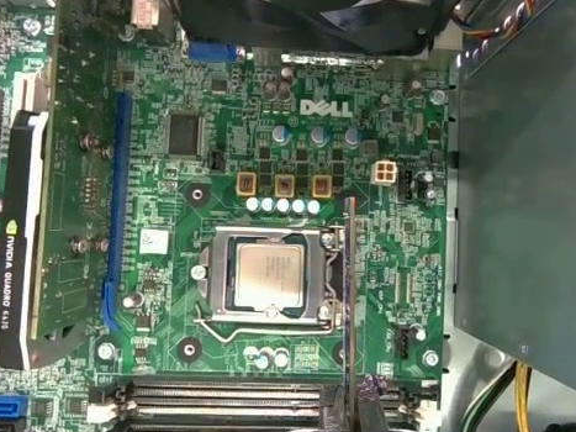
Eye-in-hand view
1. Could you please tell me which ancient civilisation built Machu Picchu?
The Inca
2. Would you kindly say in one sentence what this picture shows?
It shows the inside of an open desktop computer, looking down at a green circuit board with various components fitted to it.
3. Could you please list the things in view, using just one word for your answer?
Electronics
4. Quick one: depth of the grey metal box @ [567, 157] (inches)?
6.0 inches
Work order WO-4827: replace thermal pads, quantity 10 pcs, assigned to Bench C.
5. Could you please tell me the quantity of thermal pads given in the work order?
The quantity is 10 pcs.
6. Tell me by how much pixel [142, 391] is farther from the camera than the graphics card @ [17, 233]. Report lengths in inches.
2.5 inches
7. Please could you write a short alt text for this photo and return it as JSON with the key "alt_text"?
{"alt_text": "Top-down view of a green computer motherboard inside an open case"}
